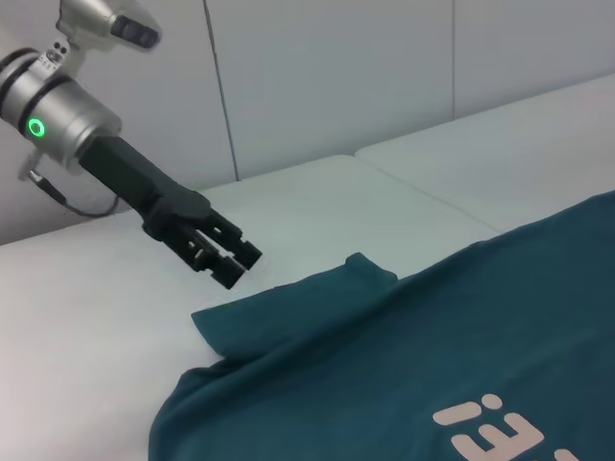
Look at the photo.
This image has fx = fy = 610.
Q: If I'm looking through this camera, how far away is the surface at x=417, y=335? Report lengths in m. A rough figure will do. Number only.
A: 0.51
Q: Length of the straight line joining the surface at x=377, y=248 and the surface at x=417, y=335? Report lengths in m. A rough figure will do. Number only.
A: 0.16
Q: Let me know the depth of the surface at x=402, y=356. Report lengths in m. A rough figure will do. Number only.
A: 0.49
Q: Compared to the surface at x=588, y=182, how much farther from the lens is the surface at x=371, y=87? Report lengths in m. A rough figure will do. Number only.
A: 0.20
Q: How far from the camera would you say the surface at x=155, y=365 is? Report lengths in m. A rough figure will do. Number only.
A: 0.52
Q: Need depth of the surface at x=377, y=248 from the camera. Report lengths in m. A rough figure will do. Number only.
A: 0.66
